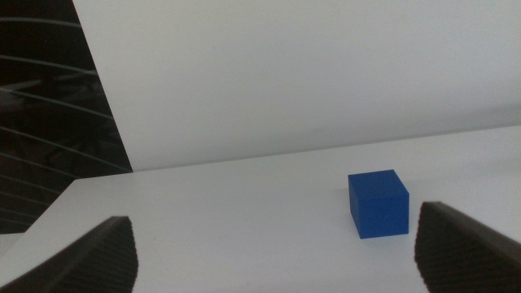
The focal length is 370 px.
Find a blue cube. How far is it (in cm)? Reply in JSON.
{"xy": [378, 194], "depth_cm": 37.1}
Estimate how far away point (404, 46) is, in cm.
56.7
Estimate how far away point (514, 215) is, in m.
0.387
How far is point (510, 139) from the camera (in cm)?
53.2
